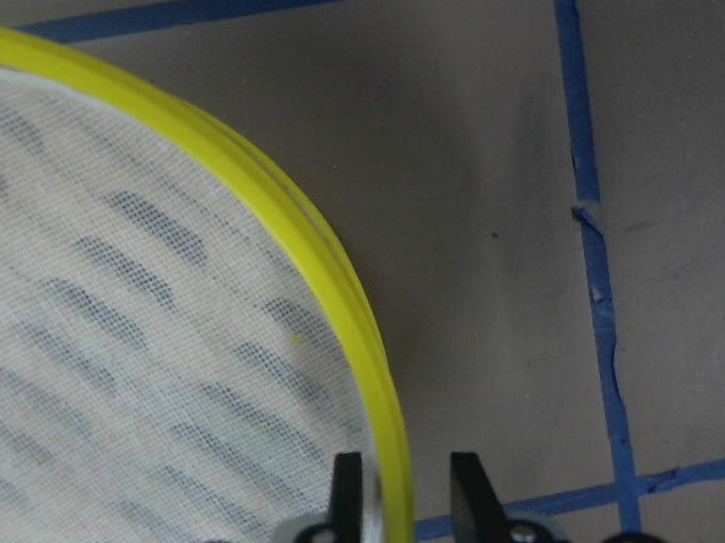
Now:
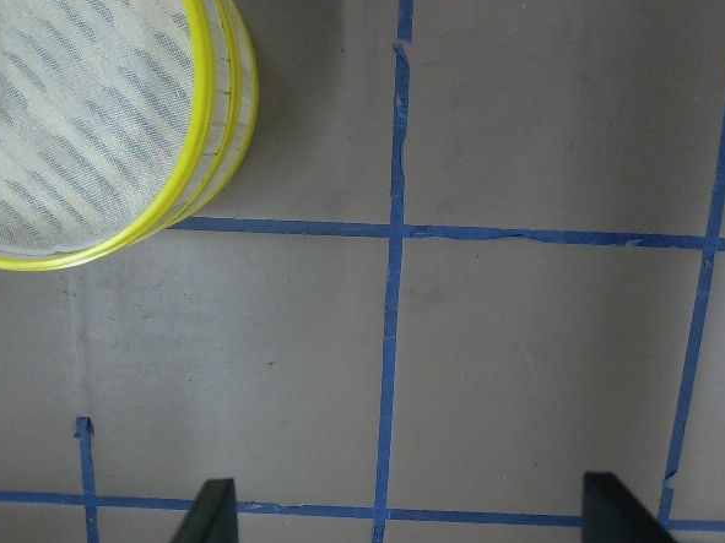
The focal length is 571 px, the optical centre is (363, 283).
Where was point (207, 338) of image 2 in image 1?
out of view
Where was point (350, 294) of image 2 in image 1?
out of view
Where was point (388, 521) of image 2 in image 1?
out of view
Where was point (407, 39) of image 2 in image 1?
[594, 198]
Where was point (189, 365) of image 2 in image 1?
out of view
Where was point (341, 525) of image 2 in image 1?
out of view
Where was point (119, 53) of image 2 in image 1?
[167, 394]
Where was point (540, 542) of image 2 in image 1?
out of view
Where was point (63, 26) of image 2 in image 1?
[41, 367]
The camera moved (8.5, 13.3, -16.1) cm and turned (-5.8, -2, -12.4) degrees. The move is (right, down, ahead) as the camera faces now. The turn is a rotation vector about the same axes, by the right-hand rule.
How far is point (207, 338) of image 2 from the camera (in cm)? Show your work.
In image 1: out of view, so can't triangulate
Depth ≈ 45.0 cm
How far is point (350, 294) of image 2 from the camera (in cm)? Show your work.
In image 1: out of view, so can't triangulate
Depth ≈ 44.0 cm
